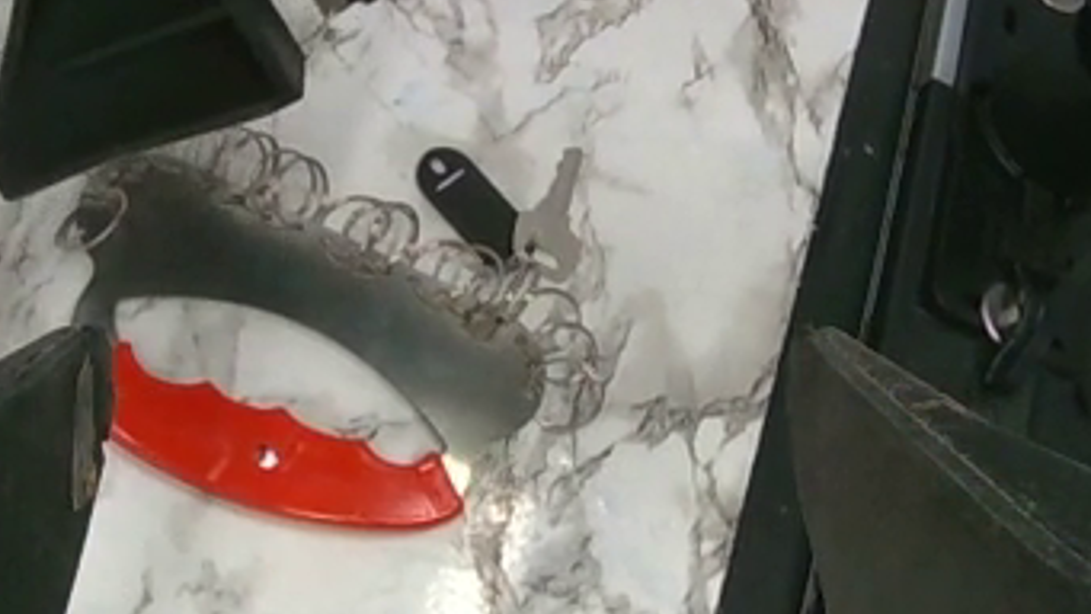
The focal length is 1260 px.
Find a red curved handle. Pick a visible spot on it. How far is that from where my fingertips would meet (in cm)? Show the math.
Where the fingertips would meet: pixel (444, 359), depth ≈ 14.9 cm
Red curved handle: pixel (228, 449), depth ≈ 34.7 cm
Forward = object depth - fingertip depth = 34.7 - 14.9 = 19.8 cm
Right of the fingertips ≈ -6.8 cm
Down from the fingertips ≈ 5.0 cm
Distance = sqrt(forward^2 + right^2 + down^2) = sqrt(19.8^2 + (-6.8)^2 + 5.0^2) = 21.5 cm
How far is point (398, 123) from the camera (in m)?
0.420
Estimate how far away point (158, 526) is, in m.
0.338
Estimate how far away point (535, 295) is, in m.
0.409
